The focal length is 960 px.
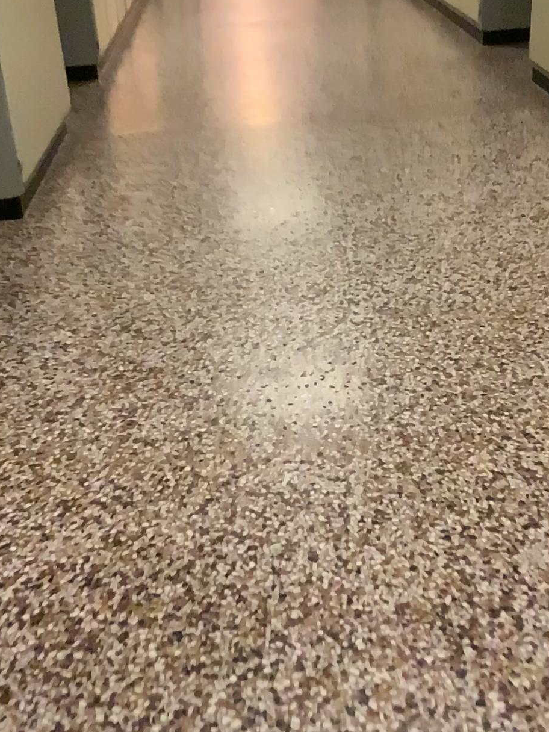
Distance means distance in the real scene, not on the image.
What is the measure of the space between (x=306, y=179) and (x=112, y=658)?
2772mm

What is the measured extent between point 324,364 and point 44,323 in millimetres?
937

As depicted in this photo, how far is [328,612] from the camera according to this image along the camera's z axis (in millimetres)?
1902

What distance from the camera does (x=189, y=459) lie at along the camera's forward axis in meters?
2.40

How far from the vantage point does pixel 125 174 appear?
4.40 m

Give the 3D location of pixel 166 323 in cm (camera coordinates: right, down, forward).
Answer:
(-34, -13, 303)

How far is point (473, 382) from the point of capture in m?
2.61

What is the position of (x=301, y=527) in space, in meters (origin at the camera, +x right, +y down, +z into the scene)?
(0.06, 0.35, 2.14)

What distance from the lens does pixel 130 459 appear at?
241cm

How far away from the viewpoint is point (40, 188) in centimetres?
429

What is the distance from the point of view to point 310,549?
6.79 feet

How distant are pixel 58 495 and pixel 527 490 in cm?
108

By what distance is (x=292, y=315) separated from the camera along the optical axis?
3039mm

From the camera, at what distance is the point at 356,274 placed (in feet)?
10.8

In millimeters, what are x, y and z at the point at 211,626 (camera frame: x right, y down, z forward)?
(-119, 495, 1894)
